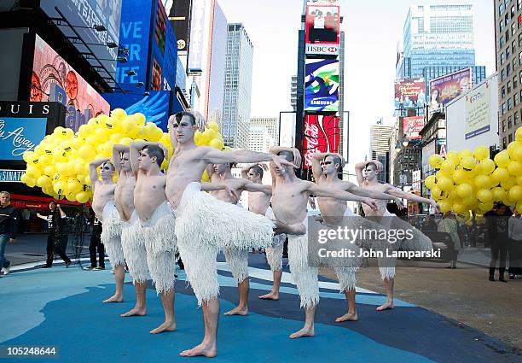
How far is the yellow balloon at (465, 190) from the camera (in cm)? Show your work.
Edge pixels: (456, 190), (473, 190)
Actual span ≈ 31.2 cm
Apparent span = 473 − 456 = 17 px
Focal length ≈ 400 px
Depth = focal length × actual span ÷ apparent span = 400 × 31.2 ÷ 17 = 734.1 cm
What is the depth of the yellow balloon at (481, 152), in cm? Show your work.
Edge pixels: (473, 152), (489, 152)
Actual span ≈ 31.4 cm
Apparent span = 489 − 473 = 16 px
Depth = focal length × actual span ÷ apparent span = 400 × 31.4 ÷ 16 = 785.0 cm
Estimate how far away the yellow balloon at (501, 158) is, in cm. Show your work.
Edge pixels: (502, 150), (502, 168)
Actual span ≈ 32.5 cm
Apparent span = 168 − 150 = 18 px
Depth = focal length × actual span ÷ apparent span = 400 × 32.5 ÷ 18 = 722.2 cm
